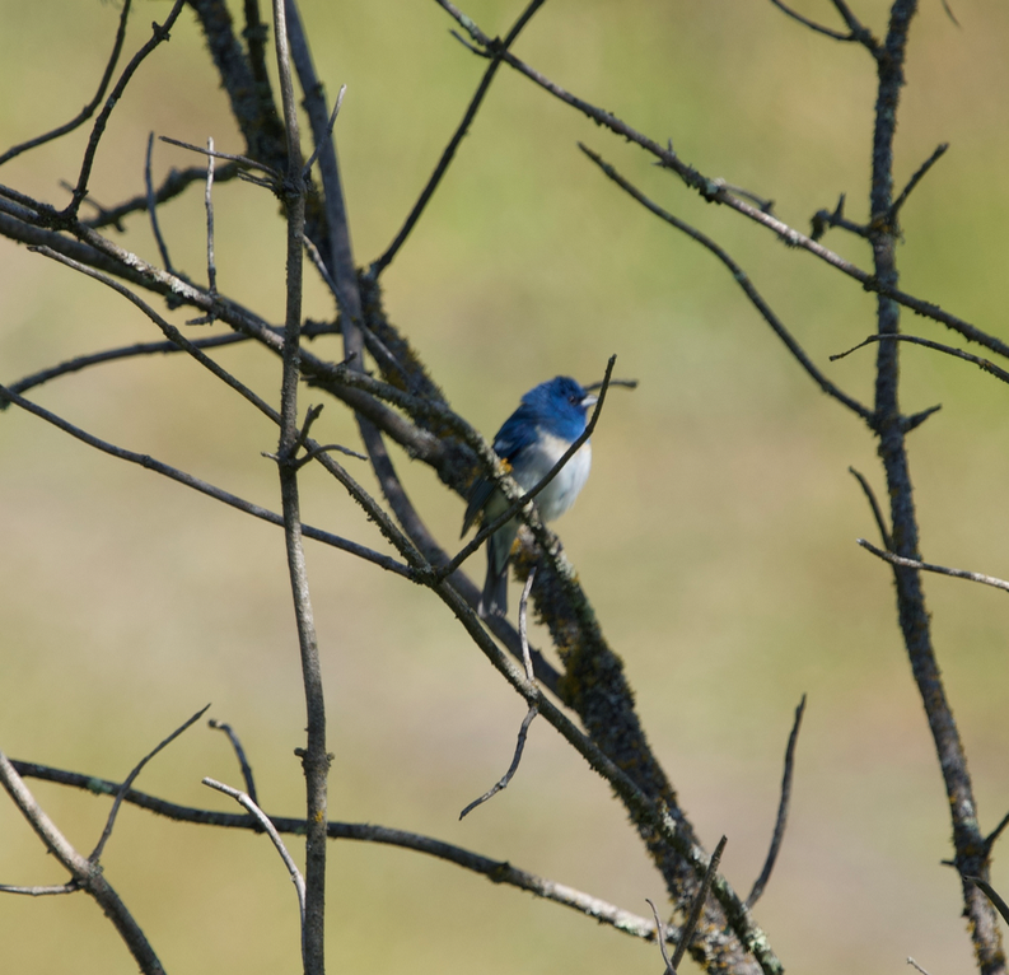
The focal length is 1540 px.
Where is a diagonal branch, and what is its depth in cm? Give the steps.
Location: (368, 836)
Edges: (17, 765), (673, 933)
Span in pixels = sqrt((673 - 17)^2 + (933 - 765)^2) = 677 px
Physical span: about 35.2 cm
Distance from the camera = focal length * physical span / span in pixels = 1540 * 35.2 / 677 = 80.1 cm
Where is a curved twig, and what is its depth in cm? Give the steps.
Location: (781, 808)
Edges: (751, 905), (804, 696)
Span in pixels = sqrt((804 - 751)^2 + (905 - 696)^2) = 216 px
Physical span: about 11.8 cm
Distance from the camera = focal length * physical span / span in pixels = 1540 * 11.8 / 216 = 84.1 cm
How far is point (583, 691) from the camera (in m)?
0.89
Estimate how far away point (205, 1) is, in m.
0.97
